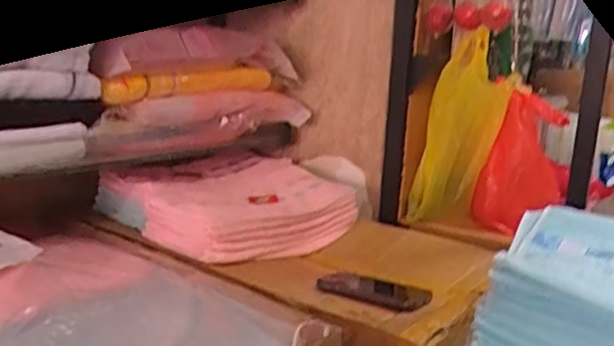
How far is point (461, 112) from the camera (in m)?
1.091
